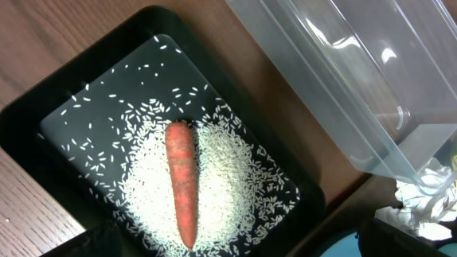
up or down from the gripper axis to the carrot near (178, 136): Down
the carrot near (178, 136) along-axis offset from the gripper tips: 0.159 metres
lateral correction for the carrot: Left
